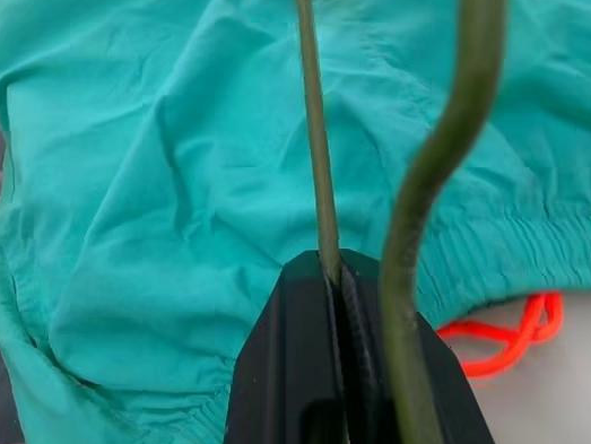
Is the point at (238,142) in excess of 8.3 cm from the lens?
(a) Yes
(b) No
(a)
Estimate depth: the point at (199,410).
(a) 7 cm
(b) 13 cm
(b)
Judge whether the point at (145,49) lies more than 50 cm away from the camera.
(a) Yes
(b) No
(b)
Which lies at the greater depth: the point at (417,93) or the point at (95,59)?
(a) the point at (417,93)
(b) the point at (95,59)
(b)
The point at (138,276) and the point at (55,153): which of them is farther from the lens?
(a) the point at (138,276)
(b) the point at (55,153)
(b)
